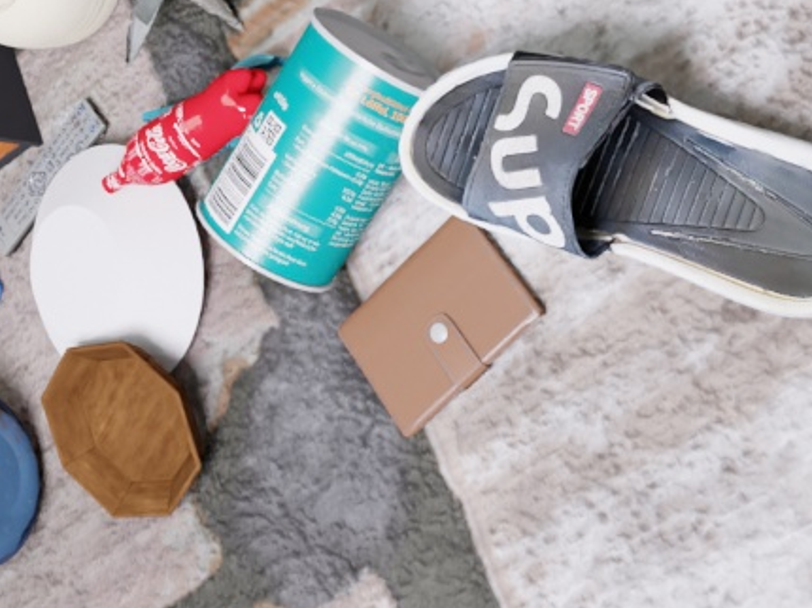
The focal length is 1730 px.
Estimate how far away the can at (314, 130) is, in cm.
106.2
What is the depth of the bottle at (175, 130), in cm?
114.1
